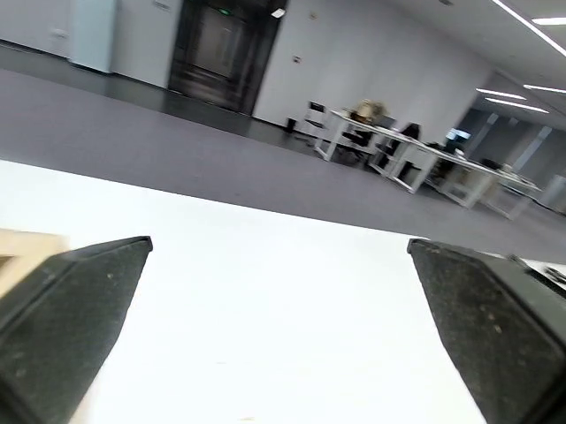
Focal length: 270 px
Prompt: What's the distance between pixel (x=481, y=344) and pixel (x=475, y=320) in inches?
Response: Approx. 0.2 inches.

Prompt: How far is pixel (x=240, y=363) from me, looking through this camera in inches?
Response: Approx. 8.2 inches.

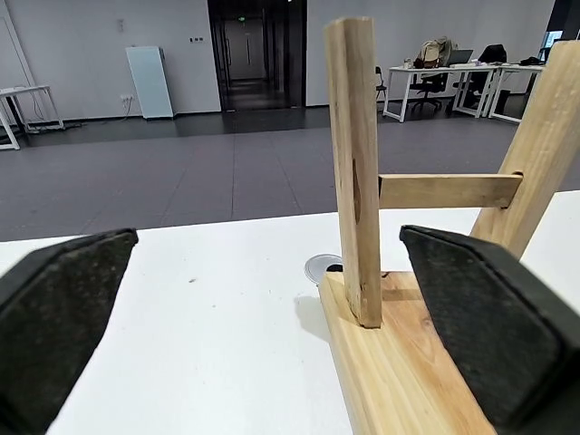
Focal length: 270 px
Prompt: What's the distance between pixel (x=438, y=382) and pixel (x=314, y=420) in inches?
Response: Approx. 3.7 inches.

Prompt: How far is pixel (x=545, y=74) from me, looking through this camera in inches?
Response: Approx. 7.5 inches.

